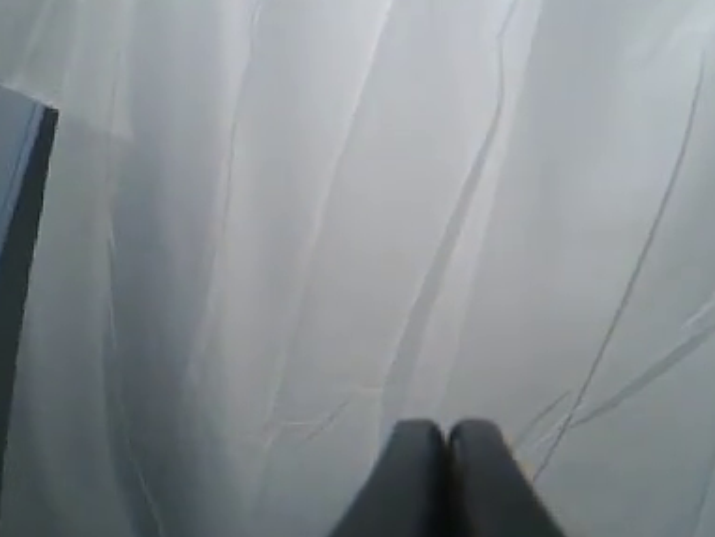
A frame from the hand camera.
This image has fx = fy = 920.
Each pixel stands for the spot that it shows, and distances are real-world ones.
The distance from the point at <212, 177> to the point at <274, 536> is 35 centimetres.
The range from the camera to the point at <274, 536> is 90 centimetres.
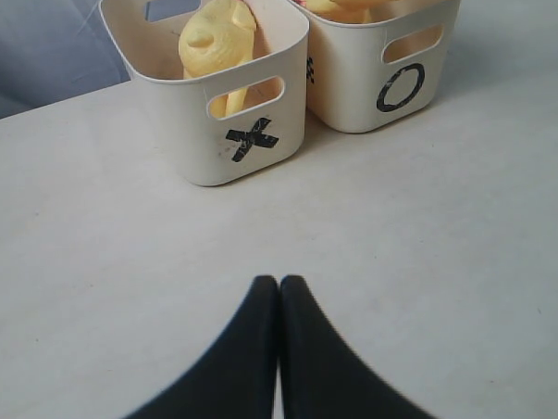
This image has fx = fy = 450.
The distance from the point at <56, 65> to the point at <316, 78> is 51 centimetres.
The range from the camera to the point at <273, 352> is 9 centimetres.
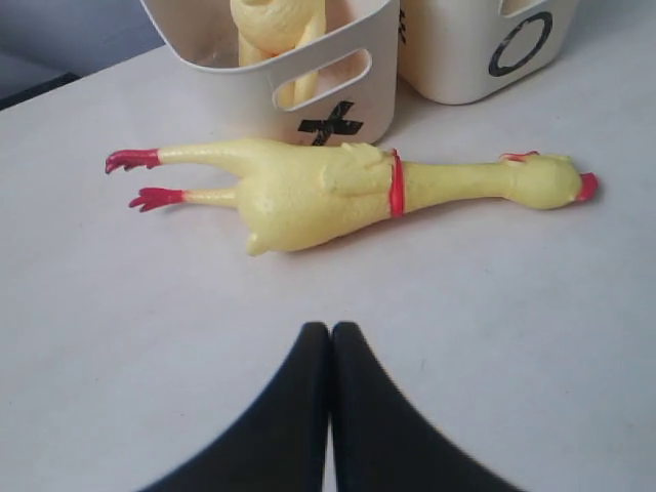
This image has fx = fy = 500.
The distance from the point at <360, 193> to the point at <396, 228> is 7 centimetres.
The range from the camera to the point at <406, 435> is 7 centimetres.
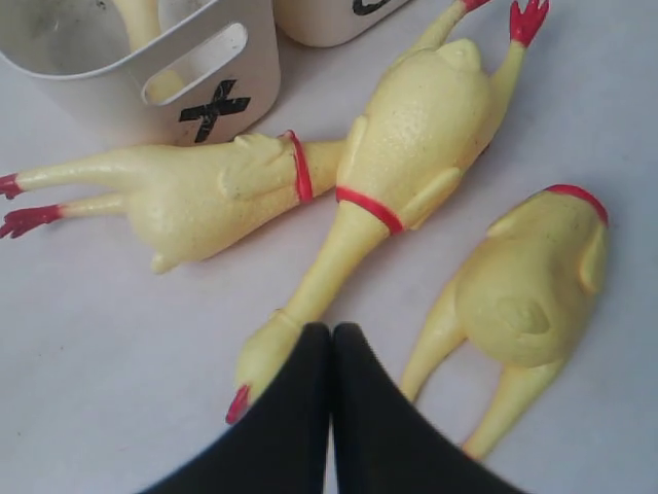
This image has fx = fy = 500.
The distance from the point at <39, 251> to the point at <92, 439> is 15 centimetres.
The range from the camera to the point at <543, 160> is 41 centimetres.
